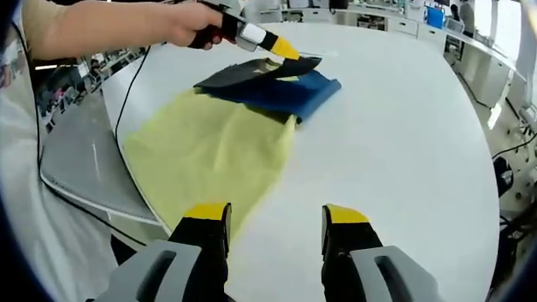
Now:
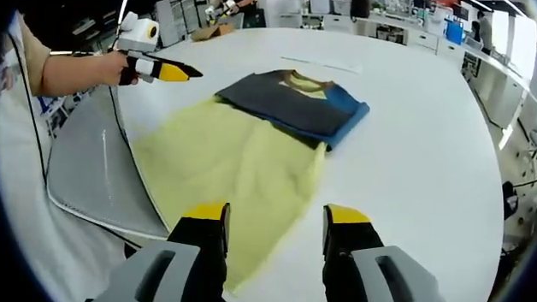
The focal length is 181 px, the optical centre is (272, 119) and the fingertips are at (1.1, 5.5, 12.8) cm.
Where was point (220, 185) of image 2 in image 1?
[199, 164]
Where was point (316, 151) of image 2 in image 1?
[286, 125]
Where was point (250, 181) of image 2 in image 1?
[226, 158]
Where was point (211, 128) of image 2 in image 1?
[191, 116]
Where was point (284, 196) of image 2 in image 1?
[256, 168]
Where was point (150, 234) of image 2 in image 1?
[135, 216]
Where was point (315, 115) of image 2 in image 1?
[287, 94]
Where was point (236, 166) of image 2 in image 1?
[213, 146]
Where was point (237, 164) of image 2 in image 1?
[214, 144]
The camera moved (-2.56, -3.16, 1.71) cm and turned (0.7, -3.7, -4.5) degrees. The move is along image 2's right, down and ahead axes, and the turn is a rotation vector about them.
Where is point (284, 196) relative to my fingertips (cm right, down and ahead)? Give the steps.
In image 1: (256, 168)
Lens distortion: too large to triangulate
Estimated depth ≈ 21.0 cm
Right of the camera ≈ 1.5 cm
Down from the camera ≈ 9.5 cm
Offset = (right, down, depth) - fingertips = (1.5, 9.5, 21.0) - (1.1, 5.5, 12.8) = (0.4, 4.0, 8.2) cm
Is that point where the fingertips would close? no
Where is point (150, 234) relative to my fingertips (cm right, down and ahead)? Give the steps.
In image 1: (135, 216)
Lens distortion: too large to triangulate
Estimated depth ≈ 15.9 cm
Right of the camera ≈ -15.8 cm
Down from the camera ≈ 14.9 cm
Offset = (right, down, depth) - fingertips = (-15.8, 14.9, 15.9) - (1.1, 5.5, 12.8) = (-16.9, 9.4, 3.1) cm
Is that point where the fingertips would close? no
